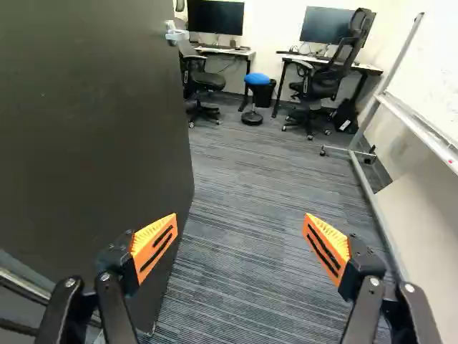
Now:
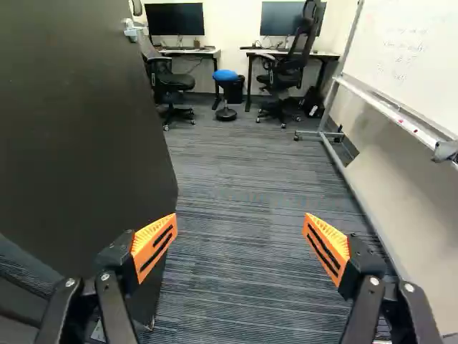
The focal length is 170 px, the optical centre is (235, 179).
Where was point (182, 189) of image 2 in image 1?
[198, 192]
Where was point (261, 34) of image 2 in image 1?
[300, 39]
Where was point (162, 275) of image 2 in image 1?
[168, 280]
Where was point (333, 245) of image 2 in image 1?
on the gripper
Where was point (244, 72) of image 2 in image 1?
[276, 76]
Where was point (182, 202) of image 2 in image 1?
[197, 205]
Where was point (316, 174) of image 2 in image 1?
[340, 196]
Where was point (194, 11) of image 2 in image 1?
[234, 10]
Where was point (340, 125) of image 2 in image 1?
[373, 146]
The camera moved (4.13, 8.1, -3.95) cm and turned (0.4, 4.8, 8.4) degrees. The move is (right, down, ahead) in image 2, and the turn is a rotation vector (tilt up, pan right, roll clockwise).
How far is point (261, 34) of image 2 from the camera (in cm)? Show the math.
In image 1: (300, 39)
Lens distortion: small
Corrected for the turn = (300, 39) rotated by (-0.4, -4.8, -8.4) degrees = (264, 37)
Shift in x = 264 - 261 = 3 px, too small to triangulate
Depth by eye ≈ 242.8 cm
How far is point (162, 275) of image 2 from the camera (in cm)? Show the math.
In image 1: (168, 280)
Lens distortion: small
Corrected for the turn = (168, 280) rotated by (-0.4, -4.8, -8.4) degrees = (167, 295)
Shift in y = 295 - 275 = 20 px
Pixels from centre = 295 - 179 = 116 px
Depth = (focal length × move down - pixels from centre × move ahead) / shift = (170 × 8.1 - 116 × (-3.95)) / 20 = (1377 - (-458.2)) / 20 = 1835.2 / 20 = 91.8 cm
